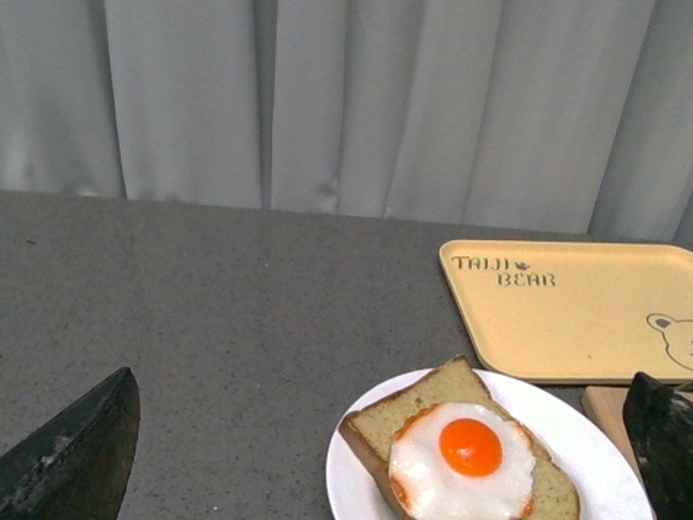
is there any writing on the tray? yes, the tray has writing on it.
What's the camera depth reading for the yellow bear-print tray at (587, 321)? Around 23.1 inches.
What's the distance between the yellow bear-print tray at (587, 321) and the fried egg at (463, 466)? Close to 12.2 inches.
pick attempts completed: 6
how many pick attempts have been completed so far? 6 pick attempts have been completed.
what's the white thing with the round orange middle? a fried egg
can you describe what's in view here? a white plate with a slice of bread and a fried egg sits on a dark grey speckled table, next to a yellow tray with a bear drawing. a pale grey curtain hangs behind the table, and dark gripper fingers show at both sides.
